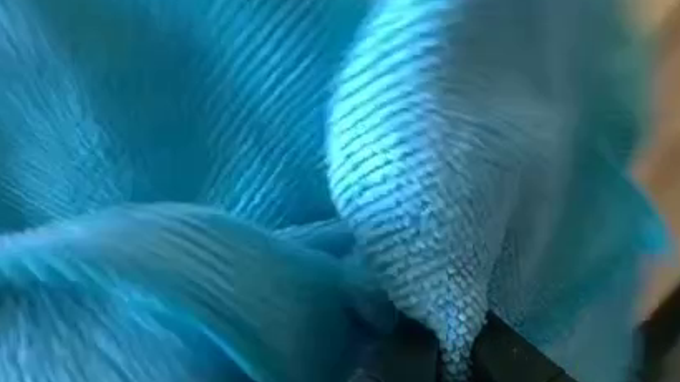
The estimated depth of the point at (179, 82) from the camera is 16 cm.
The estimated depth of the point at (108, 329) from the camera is 10 cm.
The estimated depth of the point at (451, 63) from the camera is 10 cm.
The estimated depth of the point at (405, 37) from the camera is 10 cm.
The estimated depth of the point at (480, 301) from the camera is 9 cm.
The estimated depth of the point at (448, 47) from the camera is 10 cm.
